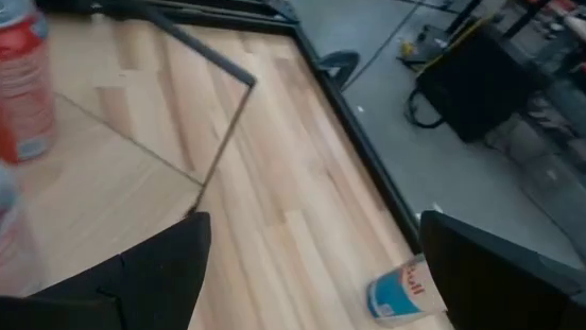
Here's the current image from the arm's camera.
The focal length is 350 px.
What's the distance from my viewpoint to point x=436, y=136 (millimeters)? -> 2242 mm
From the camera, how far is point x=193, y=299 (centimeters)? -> 9.3 cm
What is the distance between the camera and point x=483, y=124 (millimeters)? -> 2220 mm
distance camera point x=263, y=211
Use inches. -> 15.2 in
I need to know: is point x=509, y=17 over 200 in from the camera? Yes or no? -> No
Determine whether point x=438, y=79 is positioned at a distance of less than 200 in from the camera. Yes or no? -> Yes
